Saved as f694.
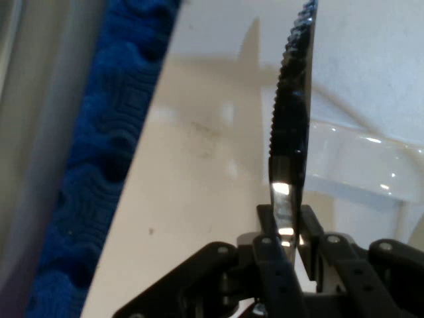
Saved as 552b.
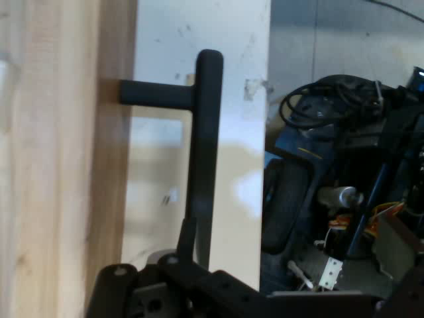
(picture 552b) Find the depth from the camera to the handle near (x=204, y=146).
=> 223 millimeters.
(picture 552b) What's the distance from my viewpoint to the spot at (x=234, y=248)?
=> 291 millimeters.
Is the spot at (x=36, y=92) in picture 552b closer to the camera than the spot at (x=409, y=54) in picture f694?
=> Yep.
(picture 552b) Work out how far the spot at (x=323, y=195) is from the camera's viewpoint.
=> 692 millimeters.
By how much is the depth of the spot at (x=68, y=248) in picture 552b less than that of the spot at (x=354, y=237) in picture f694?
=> 76 millimeters.
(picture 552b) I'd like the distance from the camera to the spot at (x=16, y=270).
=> 172 millimeters.
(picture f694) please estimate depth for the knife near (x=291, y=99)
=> 150 millimeters.
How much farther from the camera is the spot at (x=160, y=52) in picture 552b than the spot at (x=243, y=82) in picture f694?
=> 50 millimeters.
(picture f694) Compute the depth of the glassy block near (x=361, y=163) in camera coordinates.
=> 239 millimeters.
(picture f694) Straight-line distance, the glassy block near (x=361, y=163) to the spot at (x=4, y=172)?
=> 445 millimeters.
